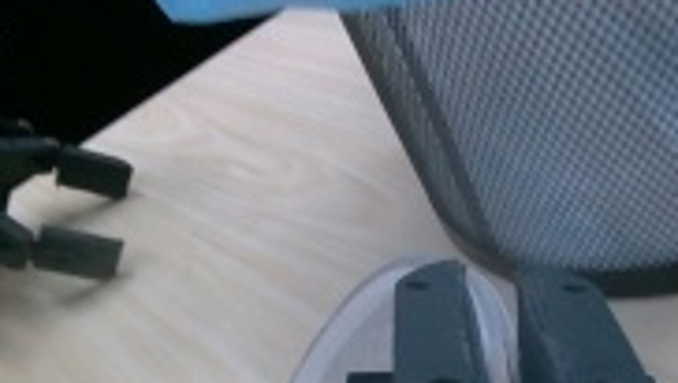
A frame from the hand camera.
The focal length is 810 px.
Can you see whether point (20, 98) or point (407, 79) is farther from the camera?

point (20, 98)

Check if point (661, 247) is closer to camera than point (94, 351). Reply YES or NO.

YES

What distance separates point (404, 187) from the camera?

40.2cm

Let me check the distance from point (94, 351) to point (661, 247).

26.1cm

